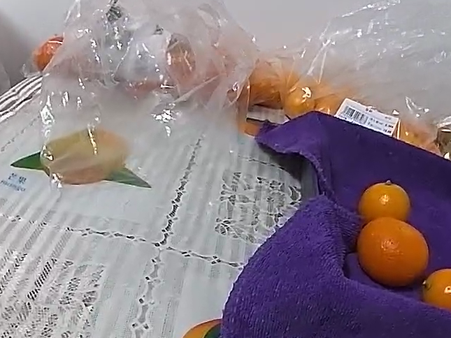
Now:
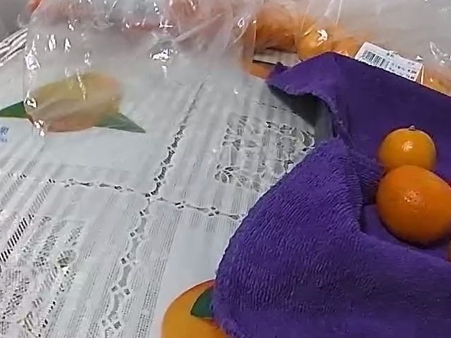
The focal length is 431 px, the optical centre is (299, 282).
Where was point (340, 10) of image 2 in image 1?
[323, 67]
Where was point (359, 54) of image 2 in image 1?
[340, 111]
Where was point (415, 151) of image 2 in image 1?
[391, 203]
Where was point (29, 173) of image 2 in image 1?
[49, 221]
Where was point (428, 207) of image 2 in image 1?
[403, 253]
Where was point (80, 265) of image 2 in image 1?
[102, 304]
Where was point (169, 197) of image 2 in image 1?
[176, 247]
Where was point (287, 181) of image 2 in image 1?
[281, 234]
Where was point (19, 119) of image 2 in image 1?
[35, 171]
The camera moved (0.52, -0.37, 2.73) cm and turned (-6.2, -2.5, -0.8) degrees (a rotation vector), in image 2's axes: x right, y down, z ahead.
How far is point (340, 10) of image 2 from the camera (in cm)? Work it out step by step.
In image 1: (323, 67)
Lens distortion: too large to triangulate
Depth ≈ 33.7 cm
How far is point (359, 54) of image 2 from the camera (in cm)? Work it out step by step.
In image 1: (340, 111)
Lens distortion: too large to triangulate
Depth ≈ 34.0 cm
